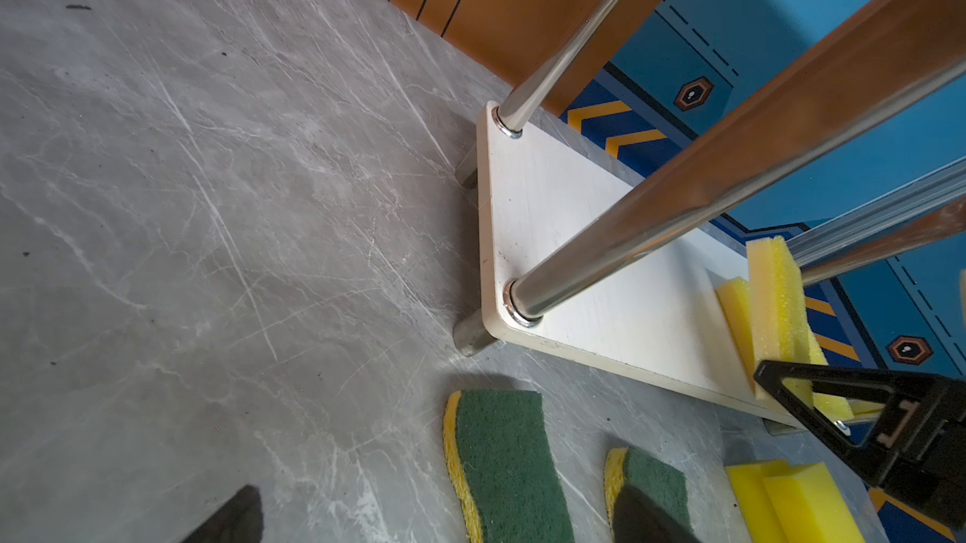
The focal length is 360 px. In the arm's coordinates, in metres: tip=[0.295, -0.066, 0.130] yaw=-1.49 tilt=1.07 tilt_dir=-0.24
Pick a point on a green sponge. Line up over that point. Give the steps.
Green sponge: at (494, 436)
Going straight down, the gripper lands at: (317, 519)
Gap right in the image ≈ 0.095 m
Gap up in the image ≈ 0.040 m
Image right, in the arm's axes = (cos(yaw), sin(yaw)) = (cos(-1.49), sin(-1.49)) = (0.081, -0.997)
Image up, in the arm's axes = (-sin(yaw), cos(yaw)) = (0.997, 0.081)
Move = gap right × image right + gap up × image up = 0.095 × (0.081, -0.997) + 0.040 × (0.997, 0.081) = (0.048, -0.091) m
Target = tip + move = (0.295, -0.066) + (0.048, -0.091) = (0.343, -0.157) m
Distance to move = √(0.048² + (-0.091)²) = 0.103 m
Already lined up (within 0.02 m)? 0.103 ≥ 0.02, so no
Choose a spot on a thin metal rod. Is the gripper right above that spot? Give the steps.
Thin metal rod: at (848, 72)
Going straight down, the gripper lands at: (317, 519)
Gap right in the image ≈ 0.081 m
Gap up in the image ≈ 0.102 m
Image right, in the arm's axes = (cos(yaw), sin(yaw)) = (cos(-1.49), sin(-1.49)) = (0.081, -0.997)
Image up, in the arm's axes = (-sin(yaw), cos(yaw)) = (0.997, 0.081)
Move = gap right × image right + gap up × image up = 0.081 × (0.081, -0.997) + 0.102 × (0.997, 0.081) = (0.108, -0.072) m
Target = tip + move = (0.295, -0.066) + (0.108, -0.072) = (0.403, -0.138) m
Distance to move = √(0.108² + (-0.072)²) = 0.130 m
Lined up (within 0.02 m)? 0.130 ≥ 0.02, so no
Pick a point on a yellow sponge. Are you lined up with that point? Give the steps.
Yellow sponge: at (827, 542)
Going straight down, the gripper lands at: (317, 519)
Gap right in the image ≈ 0.411 m
Gap up in the image ≈ -0.018 m
Image right, in the arm's axes = (cos(yaw), sin(yaw)) = (cos(-1.49), sin(-1.49)) = (0.081, -0.997)
Image up, in the arm's axes = (-sin(yaw), cos(yaw)) = (0.997, 0.081)
Move = gap right × image right + gap up × image up = 0.411 × (0.081, -0.997) + (-0.018) × (0.997, 0.081) = (0.015, -0.411) m
Target = tip + move = (0.295, -0.066) + (0.015, -0.411) = (0.310, -0.477) m
Distance to move = √(0.015² + (-0.411)²) = 0.411 m
Lined up (within 0.02 m)? 0.411 ≥ 0.02, so no
